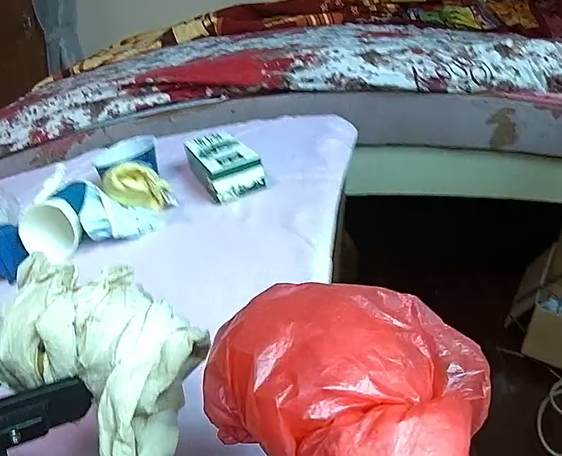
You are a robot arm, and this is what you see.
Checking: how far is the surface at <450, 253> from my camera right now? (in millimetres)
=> Approx. 995 mm
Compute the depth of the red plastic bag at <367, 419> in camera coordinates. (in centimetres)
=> Approx. 8.2 cm
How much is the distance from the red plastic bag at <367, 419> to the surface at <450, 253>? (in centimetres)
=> Approx. 99.4 cm
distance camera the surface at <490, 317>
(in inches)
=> Approx. 31.9 in
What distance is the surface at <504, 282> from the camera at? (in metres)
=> Approx. 0.895 m
